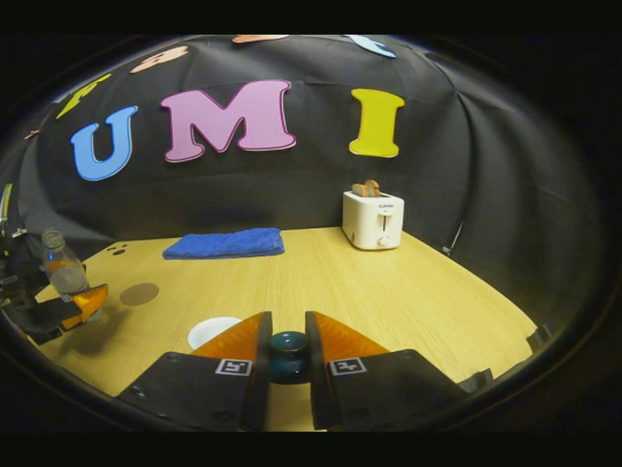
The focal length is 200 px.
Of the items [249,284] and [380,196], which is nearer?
[249,284]

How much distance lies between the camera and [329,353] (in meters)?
0.080

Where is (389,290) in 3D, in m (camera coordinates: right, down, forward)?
(0.156, 0.121, 0.342)

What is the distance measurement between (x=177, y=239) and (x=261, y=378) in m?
0.707

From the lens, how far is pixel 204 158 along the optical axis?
1.503 feet

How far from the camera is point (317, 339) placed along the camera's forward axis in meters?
0.096

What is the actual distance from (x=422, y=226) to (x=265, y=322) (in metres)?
0.823

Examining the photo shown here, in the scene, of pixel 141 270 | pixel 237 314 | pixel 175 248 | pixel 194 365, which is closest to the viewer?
pixel 194 365

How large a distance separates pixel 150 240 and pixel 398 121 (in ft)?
3.414

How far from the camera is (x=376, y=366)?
60mm

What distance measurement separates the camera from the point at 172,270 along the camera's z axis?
400mm

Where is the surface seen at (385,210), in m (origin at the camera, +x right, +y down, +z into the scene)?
(0.191, -0.068, 0.467)

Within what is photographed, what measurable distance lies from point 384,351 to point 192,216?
0.656 m

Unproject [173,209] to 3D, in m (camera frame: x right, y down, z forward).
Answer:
(-0.446, -0.101, 0.526)

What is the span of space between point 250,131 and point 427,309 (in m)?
0.618

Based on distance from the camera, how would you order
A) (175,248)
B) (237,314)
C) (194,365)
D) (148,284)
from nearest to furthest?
(194,365) → (237,314) → (148,284) → (175,248)

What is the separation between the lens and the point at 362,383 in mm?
49

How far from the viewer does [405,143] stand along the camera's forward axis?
53.6 centimetres

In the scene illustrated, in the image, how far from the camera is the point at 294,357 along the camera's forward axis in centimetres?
9.1

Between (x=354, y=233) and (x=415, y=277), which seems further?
(x=354, y=233)

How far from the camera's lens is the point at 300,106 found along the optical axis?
428 millimetres

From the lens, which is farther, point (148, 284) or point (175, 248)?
point (175, 248)

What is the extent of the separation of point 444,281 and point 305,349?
1.331 feet
